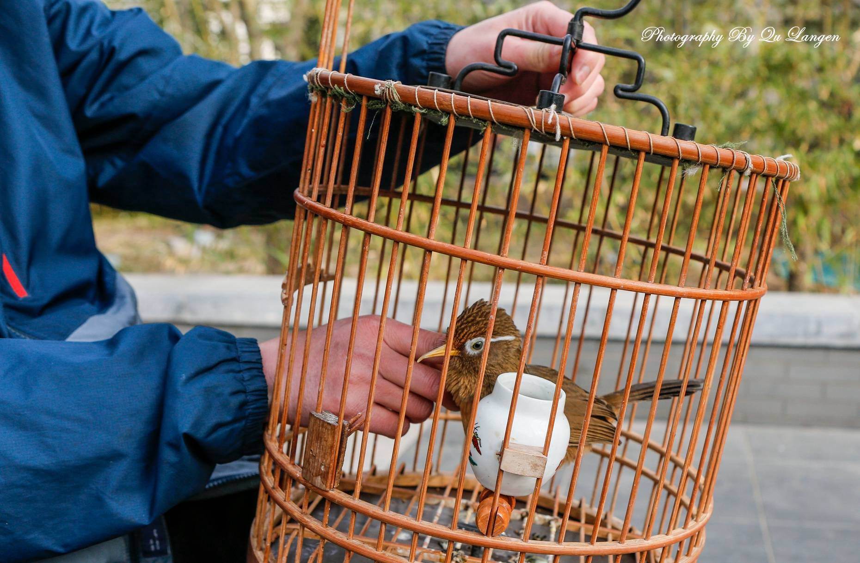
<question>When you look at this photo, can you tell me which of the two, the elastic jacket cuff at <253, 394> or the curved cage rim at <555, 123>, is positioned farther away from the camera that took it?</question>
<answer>the elastic jacket cuff</answer>
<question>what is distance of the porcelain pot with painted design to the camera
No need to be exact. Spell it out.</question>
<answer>six hundred three millimetres</answer>
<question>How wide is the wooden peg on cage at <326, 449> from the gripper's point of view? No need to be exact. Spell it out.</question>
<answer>twenty-two millimetres</answer>
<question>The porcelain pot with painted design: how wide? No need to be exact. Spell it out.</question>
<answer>fifty-four millimetres</answer>
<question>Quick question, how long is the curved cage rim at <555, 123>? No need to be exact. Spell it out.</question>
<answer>two hundred fifty-three millimetres</answer>
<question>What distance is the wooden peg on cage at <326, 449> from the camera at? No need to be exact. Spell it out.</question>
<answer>five hundred ninety-nine millimetres</answer>
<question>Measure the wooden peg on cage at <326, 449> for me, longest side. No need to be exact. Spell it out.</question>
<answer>forty-two millimetres</answer>
